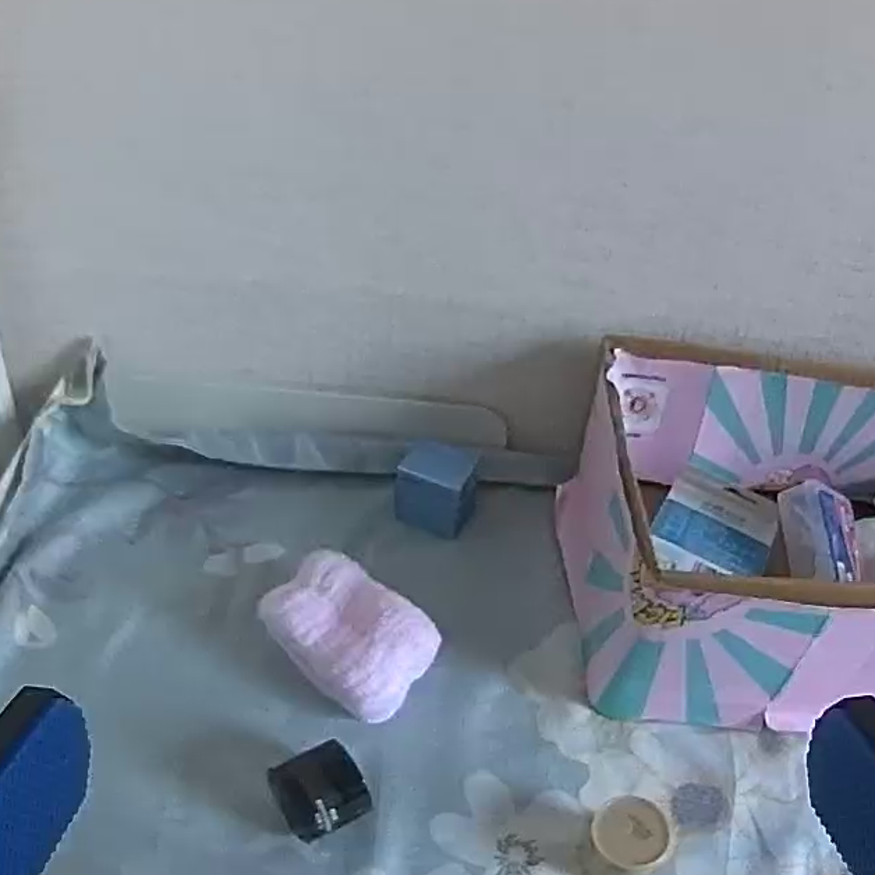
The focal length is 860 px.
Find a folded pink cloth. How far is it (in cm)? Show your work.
Location: (350, 633)
Edges: (279, 583), (414, 683)
Size in the image = sqrt((414 - 279)^2 + (683 - 583)^2) = 168 px
Real size: about 7.9 cm
Distance = focal length * real size / size in the image = 860 * 7.9 / 168 = 40.4 cm
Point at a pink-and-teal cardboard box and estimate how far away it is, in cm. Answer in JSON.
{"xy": [856, 656], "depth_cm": 38.1}
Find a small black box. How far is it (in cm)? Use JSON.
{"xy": [319, 789], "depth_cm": 34.5}
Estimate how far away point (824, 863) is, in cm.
36.0
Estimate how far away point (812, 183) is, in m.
0.416
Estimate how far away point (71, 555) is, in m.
0.457
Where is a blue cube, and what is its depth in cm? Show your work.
Location: (438, 486)
Edges: (425, 533), (445, 445)
Size in the image = sqrt((445 - 425)^2 + (533 - 445)^2) = 90 px
Real size: about 5.2 cm
Distance = focal length * real size / size in the image = 860 * 5.2 / 90 = 49.7 cm
